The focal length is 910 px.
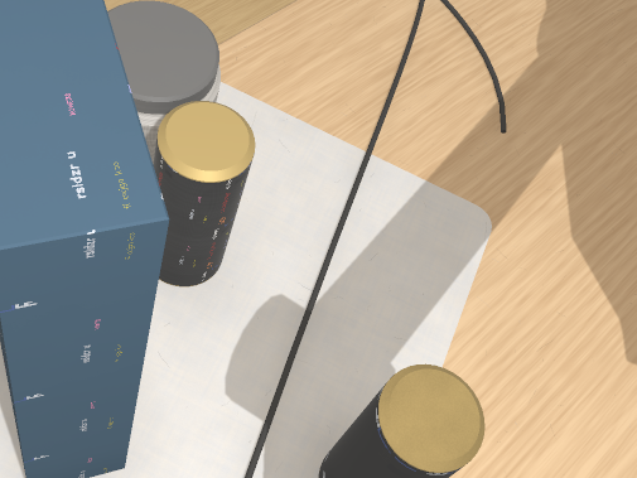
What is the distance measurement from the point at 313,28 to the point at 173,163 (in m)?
0.289

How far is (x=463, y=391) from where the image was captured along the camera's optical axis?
1.455ft

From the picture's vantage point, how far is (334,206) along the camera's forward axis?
0.641 meters

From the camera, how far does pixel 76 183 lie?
0.907 feet

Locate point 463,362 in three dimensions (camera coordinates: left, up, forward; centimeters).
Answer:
(-9.5, -8.1, 60.5)

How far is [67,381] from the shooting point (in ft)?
1.215

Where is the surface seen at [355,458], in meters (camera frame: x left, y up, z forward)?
(-0.019, -0.112, 0.469)

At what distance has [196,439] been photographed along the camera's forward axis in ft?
1.765

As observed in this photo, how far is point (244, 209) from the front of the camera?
62.2 cm

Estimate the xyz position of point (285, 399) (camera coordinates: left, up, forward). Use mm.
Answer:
(20, -99, 563)

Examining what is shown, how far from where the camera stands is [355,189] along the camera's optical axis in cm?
64.7

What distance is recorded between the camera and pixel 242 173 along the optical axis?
0.483 meters

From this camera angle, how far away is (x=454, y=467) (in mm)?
427
